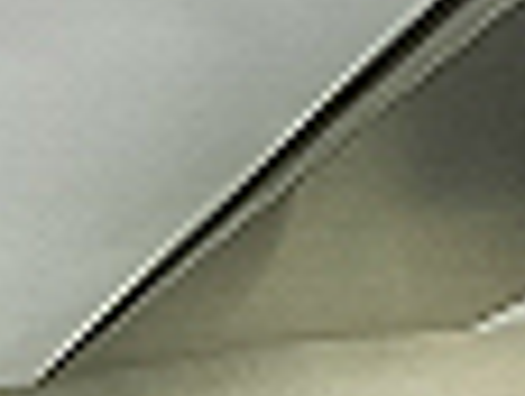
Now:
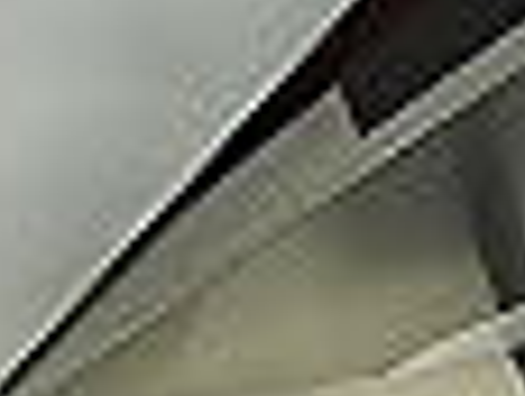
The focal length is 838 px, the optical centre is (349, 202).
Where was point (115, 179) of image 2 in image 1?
[274, 89]
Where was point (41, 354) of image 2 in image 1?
[176, 260]
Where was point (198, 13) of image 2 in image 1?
out of view
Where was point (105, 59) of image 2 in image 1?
out of view
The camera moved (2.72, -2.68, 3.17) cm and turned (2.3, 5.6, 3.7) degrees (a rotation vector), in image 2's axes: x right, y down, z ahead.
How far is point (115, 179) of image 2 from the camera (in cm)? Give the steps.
In image 1: (274, 89)
Lens distortion: small
Without the rotation = (274, 89) rotated by (-2.3, -5.6, -3.7) degrees = (185, 130)
Disparity in x = 185 − 115 = 70 px
Pixels from centre = 185 − 349 = -164 px
Depth = (focal length × move right − pixels from centre × move ahead) ÷ disparity = (838 × 2.72 − (-164) × 3.17) ÷ 70 = (2279.36 − (-519.88)) ÷ 70 = 2799.24 ÷ 70 = 40.0 cm
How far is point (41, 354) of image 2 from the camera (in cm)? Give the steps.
In image 1: (176, 260)
Lens distortion: small
Without the rotation = (176, 260) rotated by (-2.3, -5.6, -3.7) degrees = (93, 310)
Disparity in x = 93 − 41 = 52 px
Pixels from centre = 93 − 349 = -256 px
Depth = (focal length × move right − pixels from centre × move ahead) ÷ disparity = (838 × 2.72 − (-256) × 3.17) ÷ 52 = (2279.36 − (-811.52)) ÷ 52 = 3090.88 ÷ 52 = 59.4 cm
